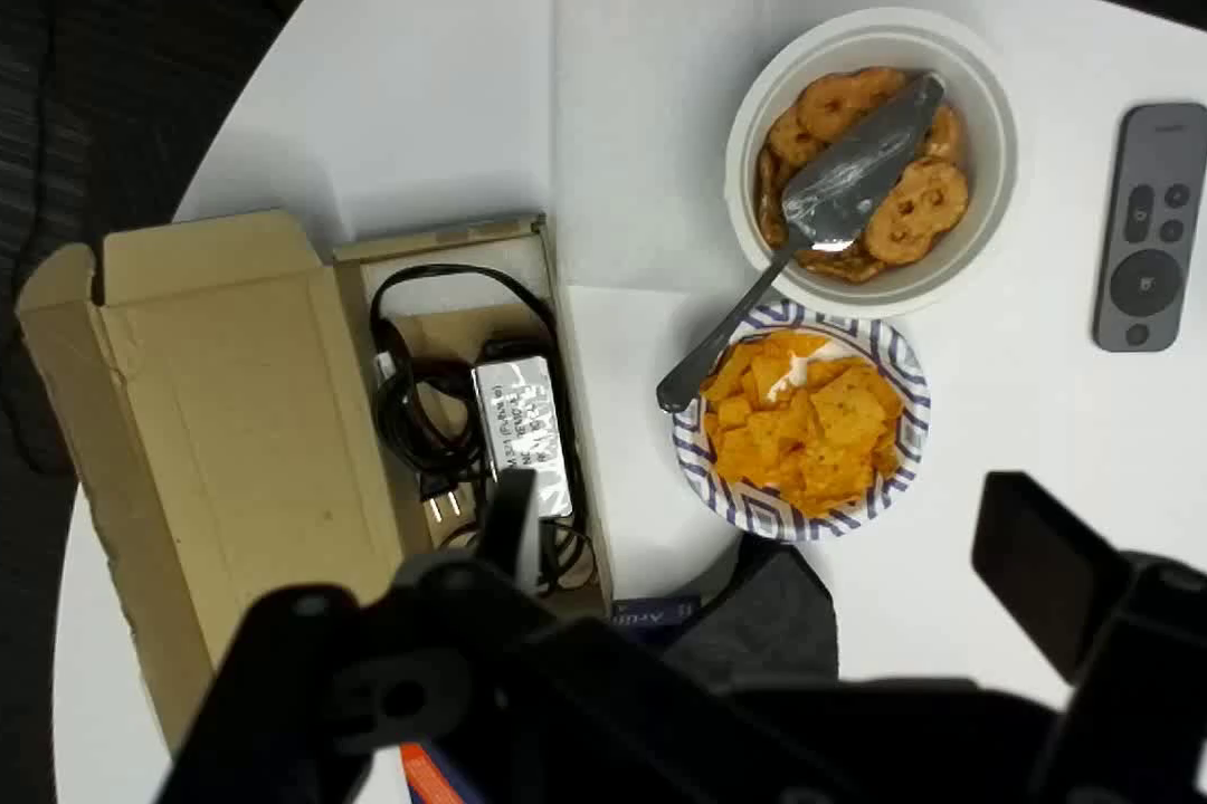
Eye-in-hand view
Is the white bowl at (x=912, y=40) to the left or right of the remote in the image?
left
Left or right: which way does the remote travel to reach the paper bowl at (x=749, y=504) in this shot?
left
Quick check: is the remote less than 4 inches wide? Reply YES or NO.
YES
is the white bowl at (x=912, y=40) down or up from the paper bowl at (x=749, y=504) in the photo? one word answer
up
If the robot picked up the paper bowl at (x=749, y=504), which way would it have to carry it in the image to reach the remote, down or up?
up
